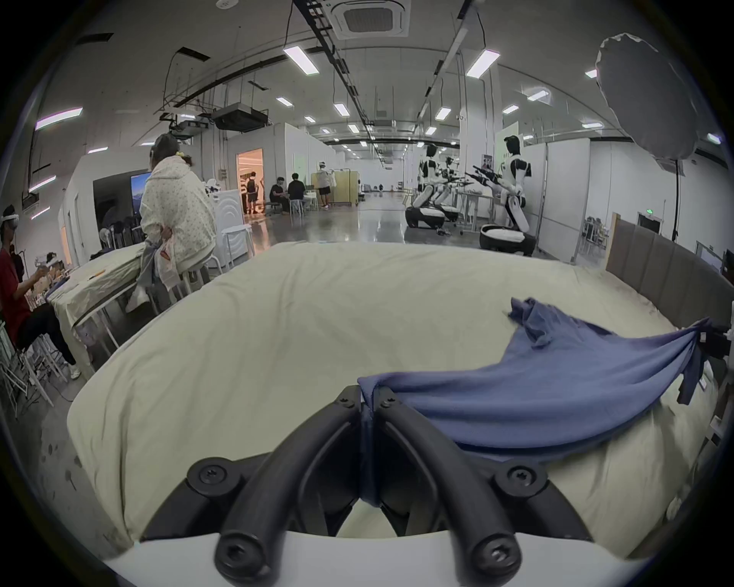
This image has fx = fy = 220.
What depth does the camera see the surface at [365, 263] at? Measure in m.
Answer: 0.732 meters
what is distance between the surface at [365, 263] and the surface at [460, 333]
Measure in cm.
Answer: 43.2 centimeters
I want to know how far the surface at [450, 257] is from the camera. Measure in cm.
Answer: 80.8 centimeters
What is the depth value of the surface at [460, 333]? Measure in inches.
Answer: 15.1 inches
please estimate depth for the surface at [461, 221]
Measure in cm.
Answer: 462.1 centimeters
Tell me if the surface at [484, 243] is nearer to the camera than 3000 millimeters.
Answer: yep
